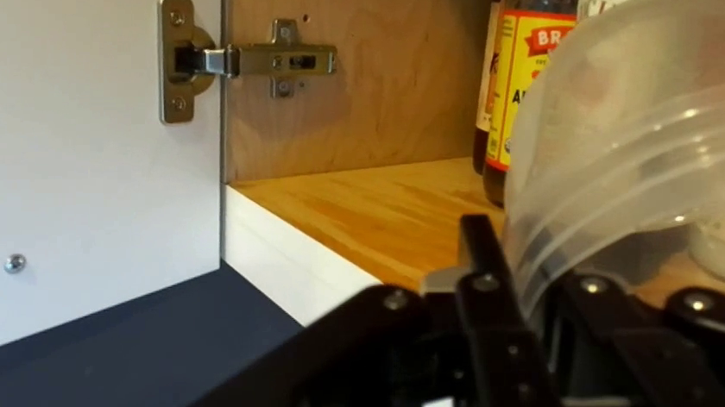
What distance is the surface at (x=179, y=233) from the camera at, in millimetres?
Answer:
368 millimetres
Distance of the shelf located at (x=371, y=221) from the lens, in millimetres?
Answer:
344 millimetres
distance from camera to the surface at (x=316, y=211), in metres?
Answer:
0.353 metres
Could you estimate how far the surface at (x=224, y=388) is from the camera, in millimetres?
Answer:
98 millimetres
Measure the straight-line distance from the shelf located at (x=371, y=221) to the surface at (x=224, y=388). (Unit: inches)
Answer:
9.7 inches
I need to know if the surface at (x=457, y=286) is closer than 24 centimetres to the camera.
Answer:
yes
